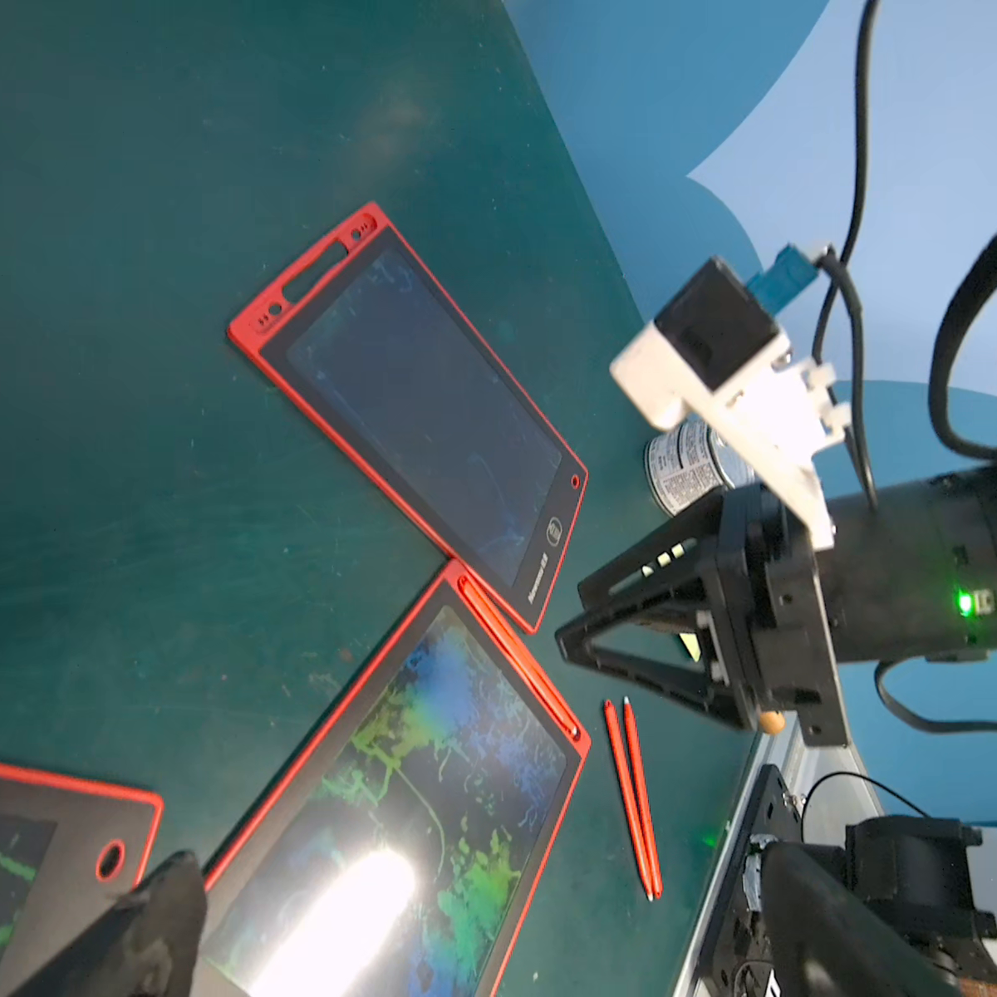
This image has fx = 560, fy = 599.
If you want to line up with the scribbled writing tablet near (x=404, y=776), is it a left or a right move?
Left!

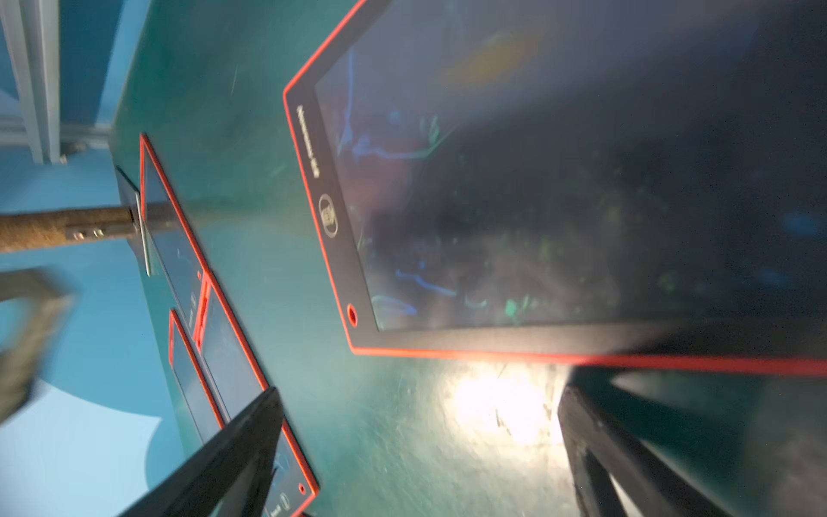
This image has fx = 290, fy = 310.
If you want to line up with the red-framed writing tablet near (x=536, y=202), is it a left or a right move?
Right!

